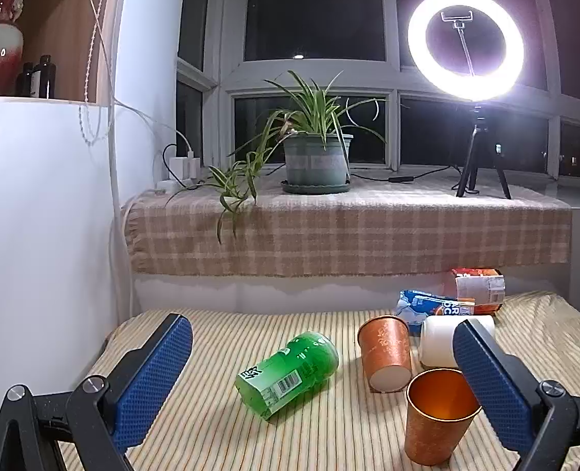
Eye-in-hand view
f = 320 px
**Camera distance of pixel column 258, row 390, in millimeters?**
293 mm.

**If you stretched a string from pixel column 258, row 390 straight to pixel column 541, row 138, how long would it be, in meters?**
1.660 m.

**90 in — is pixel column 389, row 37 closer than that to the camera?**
Yes.

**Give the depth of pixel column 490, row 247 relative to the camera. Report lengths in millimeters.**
515 mm.

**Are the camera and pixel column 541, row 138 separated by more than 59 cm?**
Yes.

